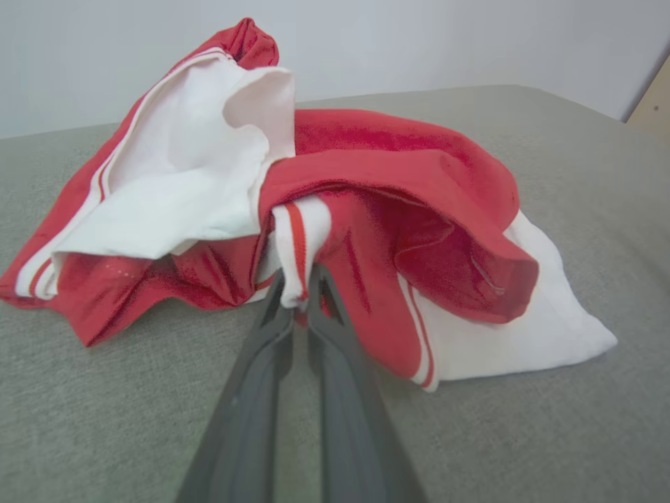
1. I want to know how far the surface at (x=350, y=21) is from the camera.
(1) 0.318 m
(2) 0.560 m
2
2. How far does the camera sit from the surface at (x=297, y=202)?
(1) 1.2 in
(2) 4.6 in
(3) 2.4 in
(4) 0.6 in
2
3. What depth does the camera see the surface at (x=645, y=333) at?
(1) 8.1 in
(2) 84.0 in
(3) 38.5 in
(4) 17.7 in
1
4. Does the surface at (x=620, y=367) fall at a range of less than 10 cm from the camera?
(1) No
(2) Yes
1
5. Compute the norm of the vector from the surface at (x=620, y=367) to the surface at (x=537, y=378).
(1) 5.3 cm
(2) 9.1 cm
1
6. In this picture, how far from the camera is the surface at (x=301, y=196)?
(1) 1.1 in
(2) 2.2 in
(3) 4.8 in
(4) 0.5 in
3
